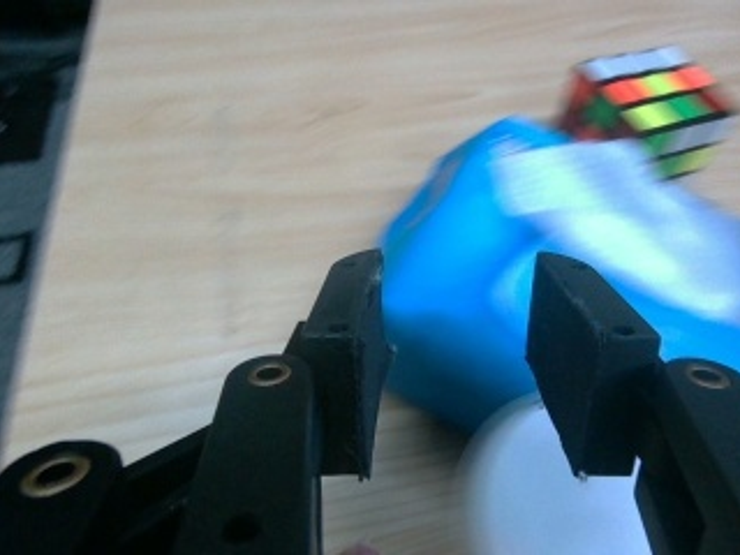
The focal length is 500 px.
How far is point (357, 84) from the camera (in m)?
0.32
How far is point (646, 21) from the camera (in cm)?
38.4
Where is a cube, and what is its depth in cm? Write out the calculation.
Position in the image: (648, 98)
Edges: (577, 70), (724, 136)
Size in the image = √((724 − 577)² + (136 − 70)²) = 161 px
Real size ≈ 7.7 cm
Depth = focal length × real size ÷ size in the image = 500 × 7.7 ÷ 161 = 23.9 cm
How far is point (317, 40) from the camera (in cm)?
34.1
